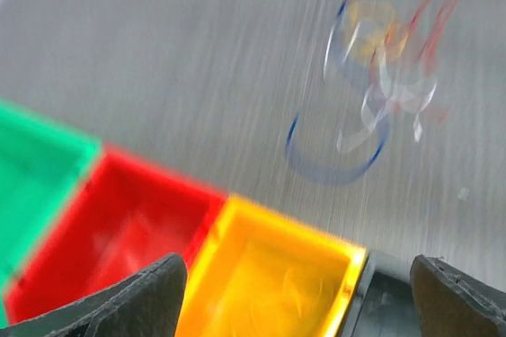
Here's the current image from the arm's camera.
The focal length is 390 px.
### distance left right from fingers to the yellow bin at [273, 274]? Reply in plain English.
The TCP must translate sideways to align with the yellow bin at [273, 274], by 3.3 centimetres to the left.

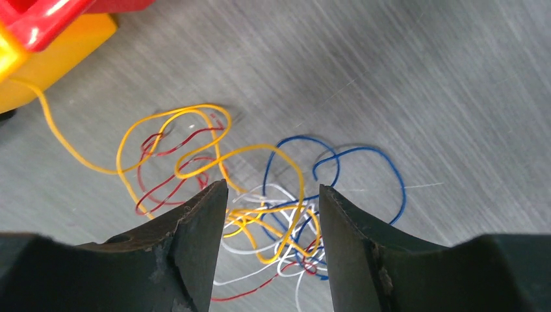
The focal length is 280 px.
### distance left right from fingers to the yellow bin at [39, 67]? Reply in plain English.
The TCP must translate sideways to align with the yellow bin at [39, 67], by 12.0 centimetres to the left.

